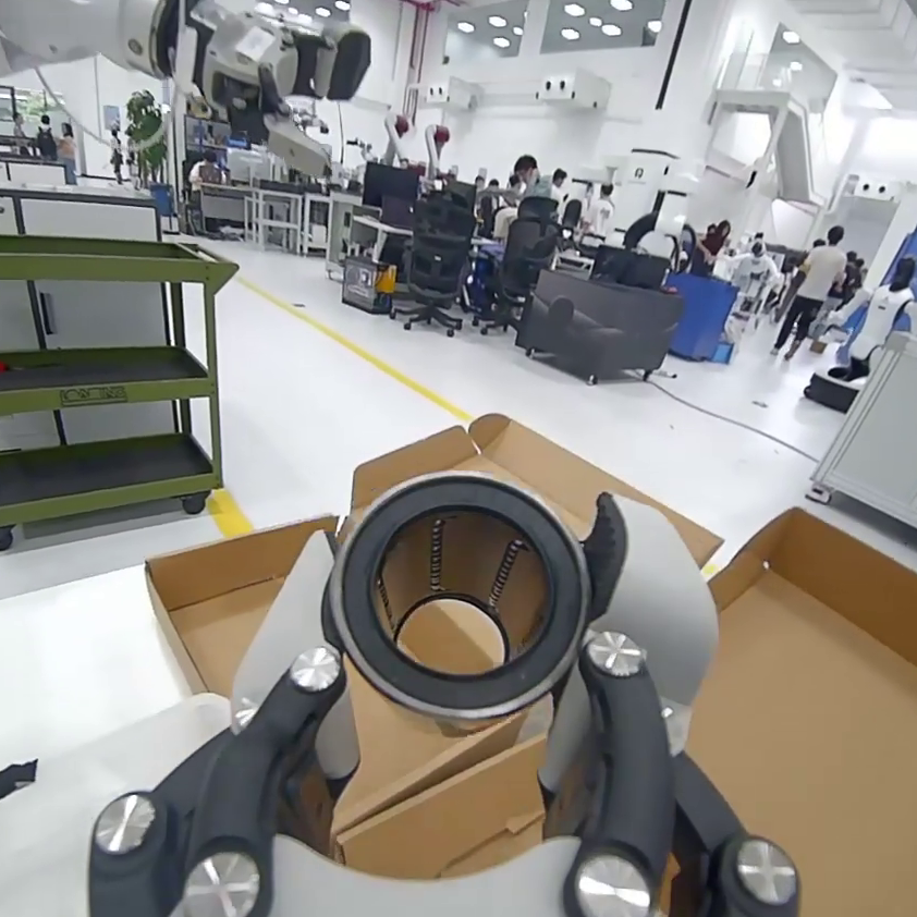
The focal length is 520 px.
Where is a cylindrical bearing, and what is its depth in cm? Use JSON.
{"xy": [471, 539], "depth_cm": 11.6}
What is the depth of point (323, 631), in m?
0.10
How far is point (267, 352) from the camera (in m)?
2.79
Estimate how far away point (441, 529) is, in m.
0.11
